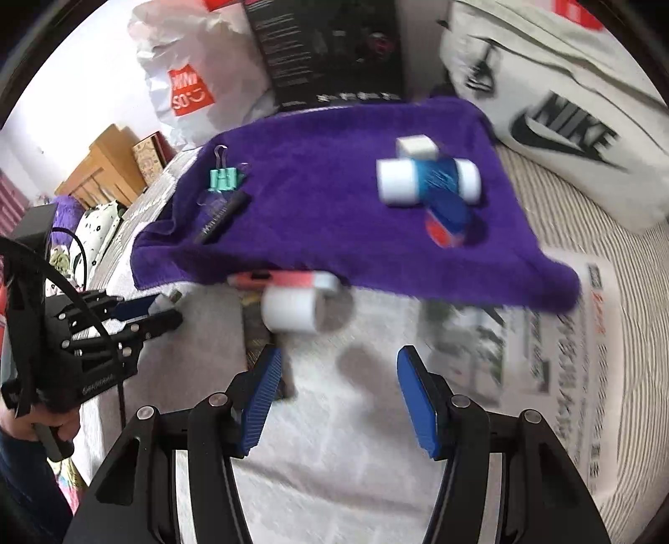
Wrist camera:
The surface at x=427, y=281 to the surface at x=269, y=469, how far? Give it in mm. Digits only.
149
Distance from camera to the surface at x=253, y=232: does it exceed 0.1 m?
Yep.
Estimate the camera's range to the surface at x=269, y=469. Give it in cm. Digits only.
12.1
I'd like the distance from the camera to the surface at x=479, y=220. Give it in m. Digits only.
0.176
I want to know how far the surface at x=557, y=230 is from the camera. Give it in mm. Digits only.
163
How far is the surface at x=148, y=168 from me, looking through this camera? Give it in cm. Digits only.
60.6
